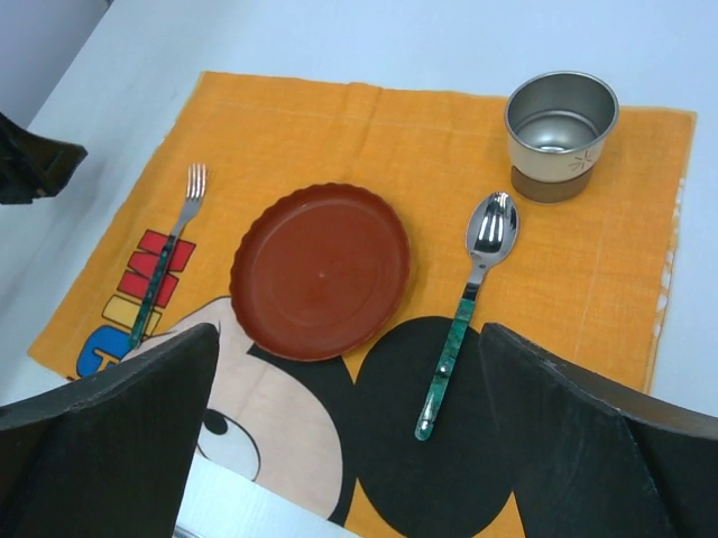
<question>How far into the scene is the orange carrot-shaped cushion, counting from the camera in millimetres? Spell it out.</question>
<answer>orange carrot-shaped cushion not visible</answer>
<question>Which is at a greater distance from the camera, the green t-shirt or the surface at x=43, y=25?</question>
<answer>no green t-shirt in view</answer>
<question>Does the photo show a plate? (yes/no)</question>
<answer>yes</answer>
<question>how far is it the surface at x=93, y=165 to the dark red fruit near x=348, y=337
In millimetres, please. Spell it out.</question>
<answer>dark red fruit not found</answer>
